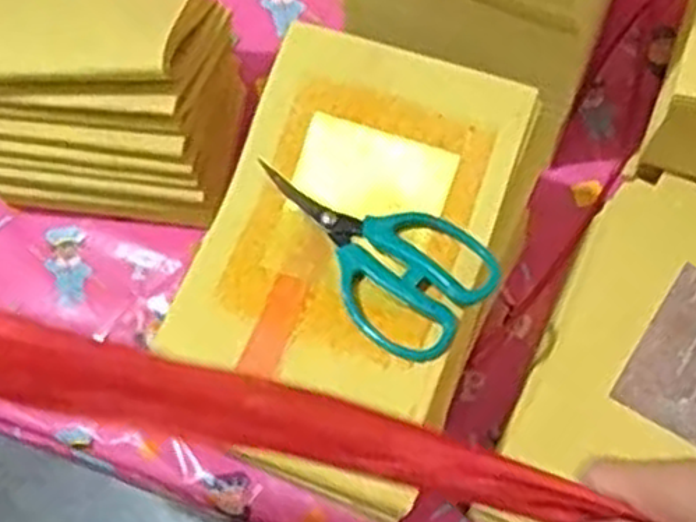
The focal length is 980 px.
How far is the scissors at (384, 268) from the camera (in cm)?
56.6
